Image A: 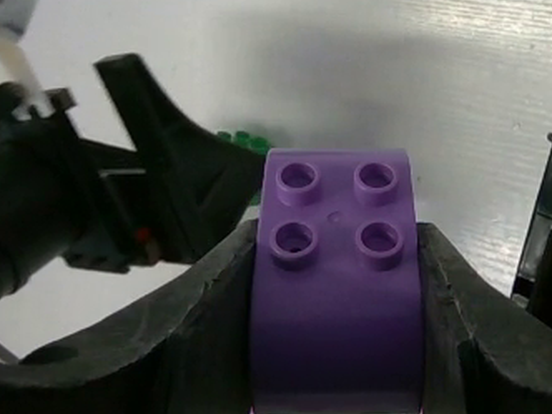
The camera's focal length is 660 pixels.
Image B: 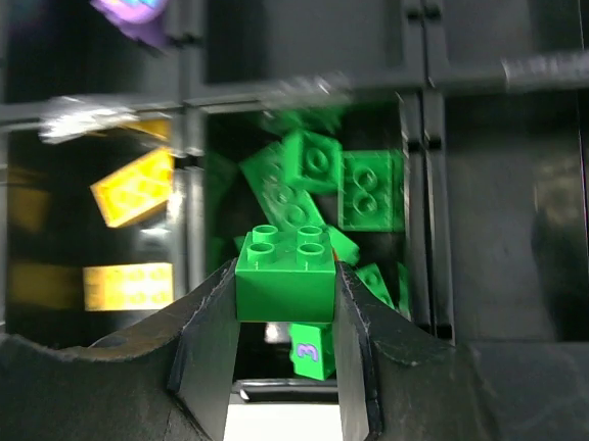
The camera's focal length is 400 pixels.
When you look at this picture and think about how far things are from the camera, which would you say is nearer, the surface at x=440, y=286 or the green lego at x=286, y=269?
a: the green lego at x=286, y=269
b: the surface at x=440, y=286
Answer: a
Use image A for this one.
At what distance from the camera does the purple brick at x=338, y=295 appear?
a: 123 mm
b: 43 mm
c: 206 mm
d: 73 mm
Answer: a
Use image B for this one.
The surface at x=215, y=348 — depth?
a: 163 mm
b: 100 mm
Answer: b
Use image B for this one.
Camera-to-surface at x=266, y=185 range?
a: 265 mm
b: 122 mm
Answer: a
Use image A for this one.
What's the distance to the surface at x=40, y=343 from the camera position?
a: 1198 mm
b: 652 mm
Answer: b
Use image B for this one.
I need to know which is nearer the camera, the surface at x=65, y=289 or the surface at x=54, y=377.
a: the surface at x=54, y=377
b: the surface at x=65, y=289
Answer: a
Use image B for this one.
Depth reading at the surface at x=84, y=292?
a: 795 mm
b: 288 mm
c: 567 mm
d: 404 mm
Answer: b
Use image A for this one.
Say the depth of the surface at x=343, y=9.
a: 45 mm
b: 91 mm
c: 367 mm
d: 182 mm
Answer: c
